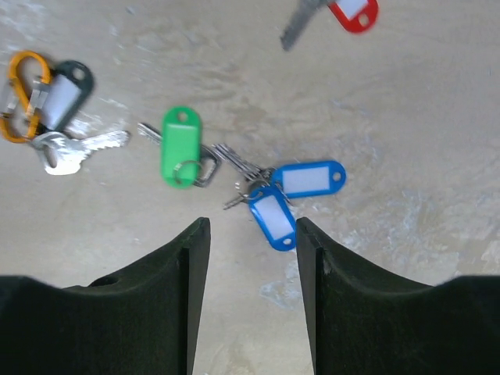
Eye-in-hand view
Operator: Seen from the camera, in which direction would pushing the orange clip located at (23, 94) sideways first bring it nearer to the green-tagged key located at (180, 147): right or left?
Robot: right
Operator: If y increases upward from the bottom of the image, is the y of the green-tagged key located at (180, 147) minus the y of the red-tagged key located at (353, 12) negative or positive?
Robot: negative
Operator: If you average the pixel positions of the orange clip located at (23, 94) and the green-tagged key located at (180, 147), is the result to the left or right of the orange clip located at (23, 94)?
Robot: right
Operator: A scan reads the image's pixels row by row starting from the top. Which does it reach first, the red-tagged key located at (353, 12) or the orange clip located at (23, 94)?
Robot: the red-tagged key
